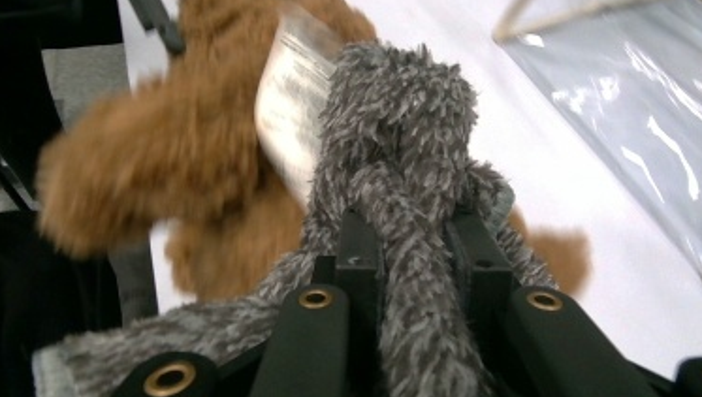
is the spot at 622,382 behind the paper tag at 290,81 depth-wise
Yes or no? no
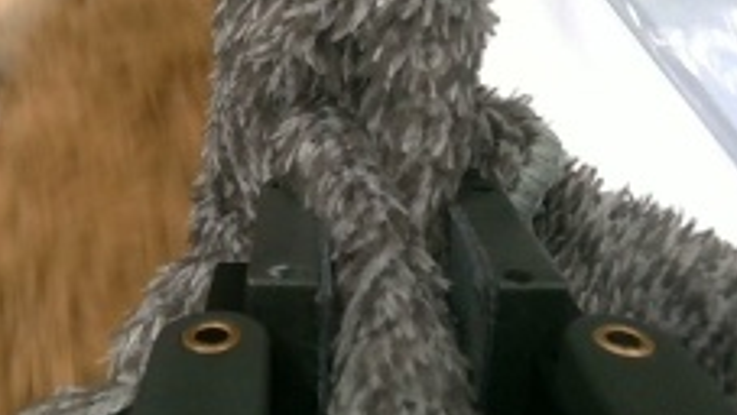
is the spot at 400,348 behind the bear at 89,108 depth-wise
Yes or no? no
